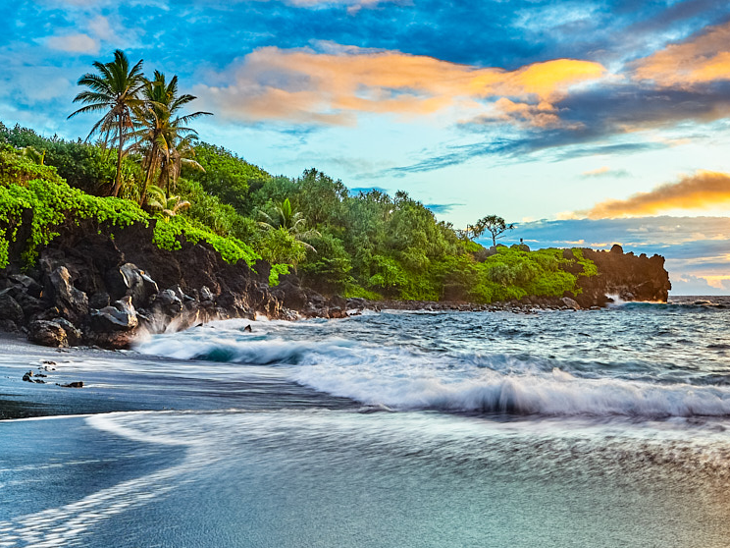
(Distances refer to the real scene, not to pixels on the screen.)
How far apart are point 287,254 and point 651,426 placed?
44138mm

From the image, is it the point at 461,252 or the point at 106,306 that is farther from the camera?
the point at 461,252

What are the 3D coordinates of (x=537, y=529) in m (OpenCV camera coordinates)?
(1.00, 1.48, 4.08)

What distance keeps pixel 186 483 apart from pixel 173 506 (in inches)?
23.6

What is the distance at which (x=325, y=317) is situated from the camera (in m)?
39.6

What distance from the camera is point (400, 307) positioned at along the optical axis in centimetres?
6030

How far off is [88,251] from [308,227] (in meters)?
40.5

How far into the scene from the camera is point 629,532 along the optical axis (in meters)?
4.06

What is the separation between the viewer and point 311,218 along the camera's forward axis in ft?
214

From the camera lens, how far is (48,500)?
4.36 meters

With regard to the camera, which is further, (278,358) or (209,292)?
(209,292)

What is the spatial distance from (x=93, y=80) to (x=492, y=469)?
112 feet

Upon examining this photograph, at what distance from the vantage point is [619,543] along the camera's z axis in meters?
3.87

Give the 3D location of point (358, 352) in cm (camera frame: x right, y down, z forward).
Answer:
(-14, 183, 1640)

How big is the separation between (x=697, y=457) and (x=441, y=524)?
11.1 ft

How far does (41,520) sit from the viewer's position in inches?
154

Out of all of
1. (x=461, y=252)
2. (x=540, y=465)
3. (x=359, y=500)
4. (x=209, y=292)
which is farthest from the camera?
(x=461, y=252)

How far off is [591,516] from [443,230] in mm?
73386

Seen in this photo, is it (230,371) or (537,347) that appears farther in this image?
(537,347)

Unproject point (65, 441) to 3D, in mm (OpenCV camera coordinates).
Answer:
(-2708, 1499, 6296)

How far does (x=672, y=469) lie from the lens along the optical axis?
5.80 meters

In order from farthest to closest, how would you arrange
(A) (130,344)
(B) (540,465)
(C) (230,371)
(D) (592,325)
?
(D) (592,325)
(A) (130,344)
(C) (230,371)
(B) (540,465)

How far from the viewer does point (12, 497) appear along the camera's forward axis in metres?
4.36
